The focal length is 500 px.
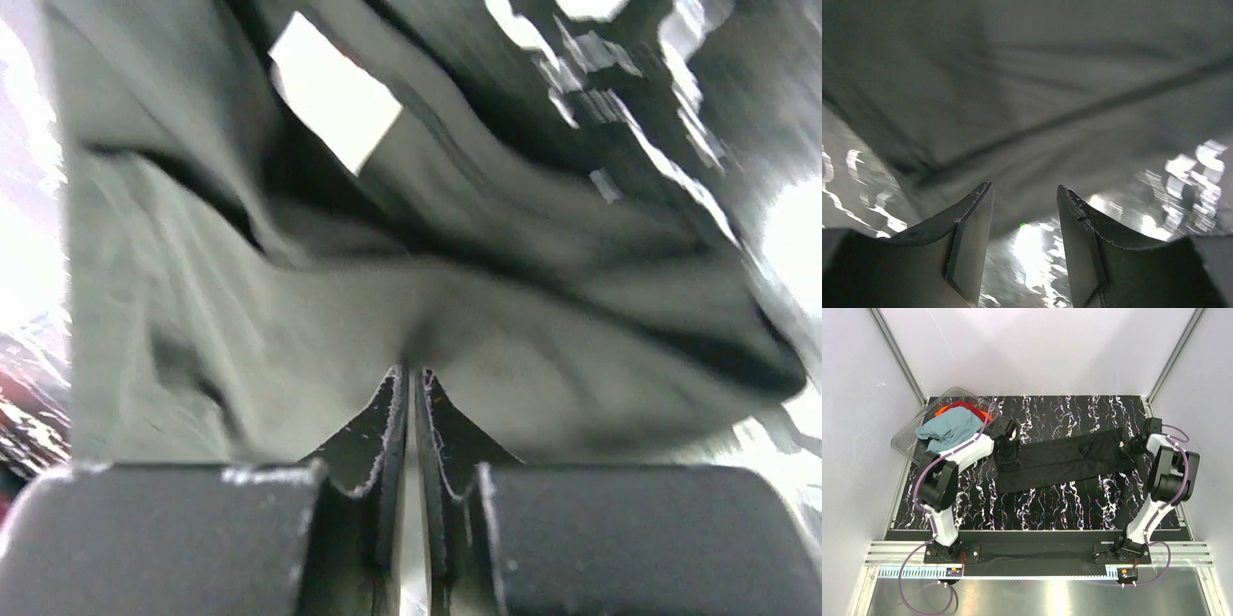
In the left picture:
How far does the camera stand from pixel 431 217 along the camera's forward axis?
13.8 centimetres

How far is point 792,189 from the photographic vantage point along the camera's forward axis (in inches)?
3.93

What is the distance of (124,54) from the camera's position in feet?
0.48

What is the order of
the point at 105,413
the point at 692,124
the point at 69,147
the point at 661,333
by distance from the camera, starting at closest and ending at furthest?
the point at 692,124 < the point at 661,333 < the point at 69,147 < the point at 105,413

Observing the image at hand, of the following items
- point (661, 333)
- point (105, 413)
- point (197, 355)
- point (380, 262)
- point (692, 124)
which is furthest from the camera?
point (105, 413)

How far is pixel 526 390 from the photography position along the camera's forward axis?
15.4 cm

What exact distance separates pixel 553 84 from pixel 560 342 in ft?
0.22

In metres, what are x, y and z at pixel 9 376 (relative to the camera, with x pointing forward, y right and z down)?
(0.370, -0.303, 0.047)

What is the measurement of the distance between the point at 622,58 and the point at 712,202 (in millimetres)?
36

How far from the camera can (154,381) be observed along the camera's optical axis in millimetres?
257

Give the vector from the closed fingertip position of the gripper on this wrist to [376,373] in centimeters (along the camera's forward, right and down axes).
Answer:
(2.7, -1.2, 0.2)

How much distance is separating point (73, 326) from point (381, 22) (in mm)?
244

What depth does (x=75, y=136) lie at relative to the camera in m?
0.18

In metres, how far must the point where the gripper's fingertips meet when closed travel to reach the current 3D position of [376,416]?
0.04

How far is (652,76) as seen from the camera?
100 millimetres

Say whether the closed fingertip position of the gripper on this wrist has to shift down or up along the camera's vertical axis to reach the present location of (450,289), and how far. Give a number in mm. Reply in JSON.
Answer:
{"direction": "up", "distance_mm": 26}

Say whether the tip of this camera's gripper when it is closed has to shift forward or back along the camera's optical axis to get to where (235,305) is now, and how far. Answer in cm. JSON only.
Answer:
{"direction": "forward", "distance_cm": 4.2}

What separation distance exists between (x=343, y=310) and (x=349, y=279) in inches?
0.55

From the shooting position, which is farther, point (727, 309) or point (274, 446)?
point (274, 446)

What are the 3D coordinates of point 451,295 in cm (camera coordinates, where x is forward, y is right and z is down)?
(14.6, 1.0, -0.6)

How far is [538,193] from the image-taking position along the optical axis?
0.396 ft

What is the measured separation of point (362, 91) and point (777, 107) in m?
0.09

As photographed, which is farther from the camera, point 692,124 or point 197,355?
point 197,355

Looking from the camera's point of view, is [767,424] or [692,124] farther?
[767,424]

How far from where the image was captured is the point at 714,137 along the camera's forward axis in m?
0.10

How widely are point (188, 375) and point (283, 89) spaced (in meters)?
0.15

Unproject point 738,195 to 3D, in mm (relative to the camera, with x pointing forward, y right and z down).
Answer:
(105, 68, -25)
